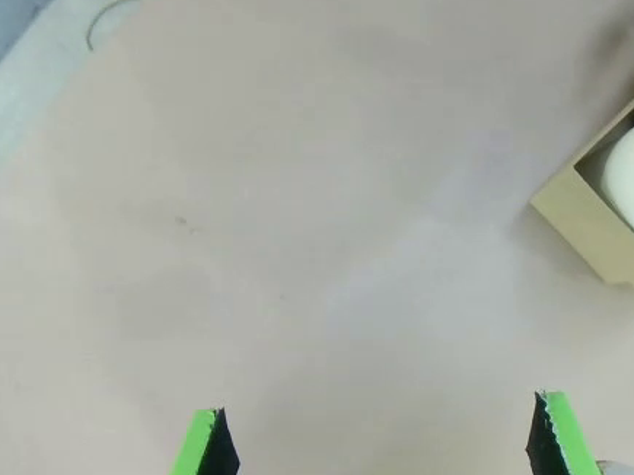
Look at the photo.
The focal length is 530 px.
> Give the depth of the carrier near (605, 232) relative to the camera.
Looks like 27.9 centimeters.
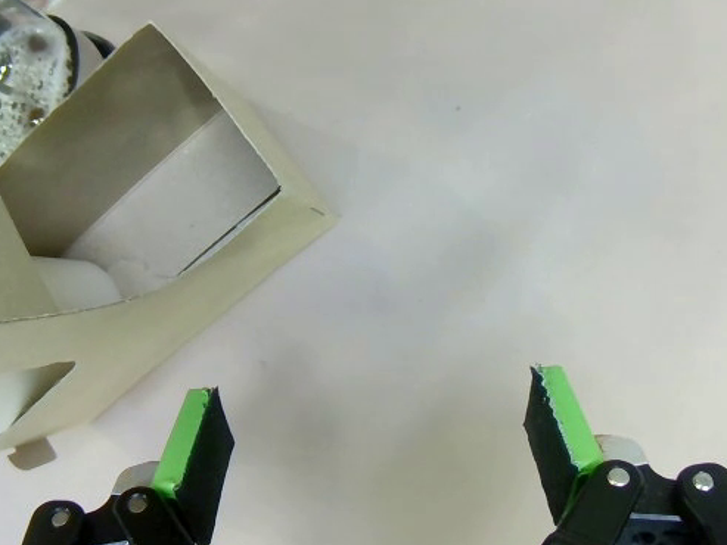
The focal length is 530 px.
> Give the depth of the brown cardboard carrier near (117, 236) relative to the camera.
Looks like 26.3 centimeters.
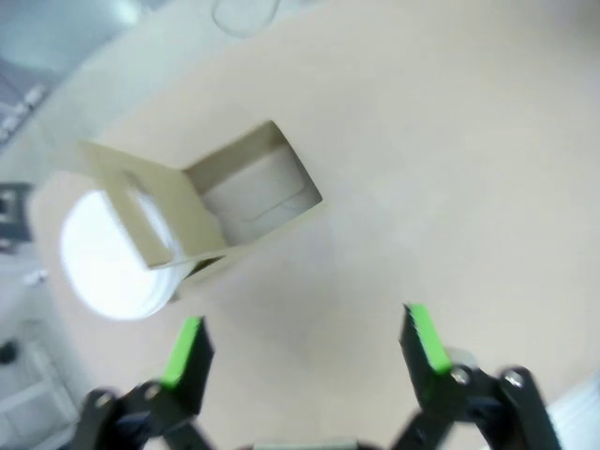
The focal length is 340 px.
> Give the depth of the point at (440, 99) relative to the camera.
Looks like 34.4 centimeters.
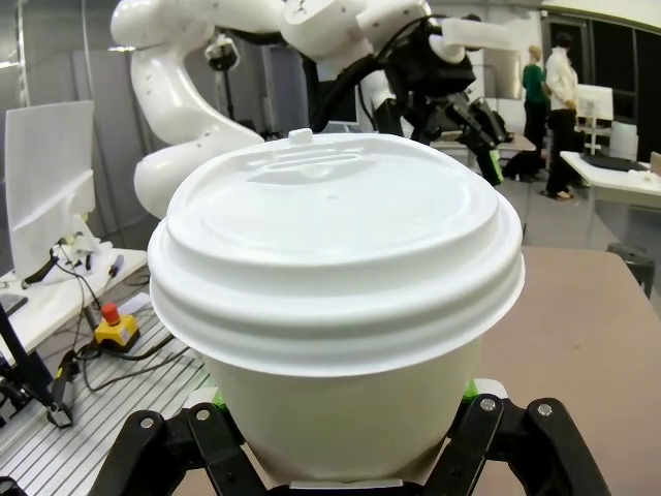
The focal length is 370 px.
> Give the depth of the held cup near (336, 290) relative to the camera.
Looks like 6.0 centimeters.
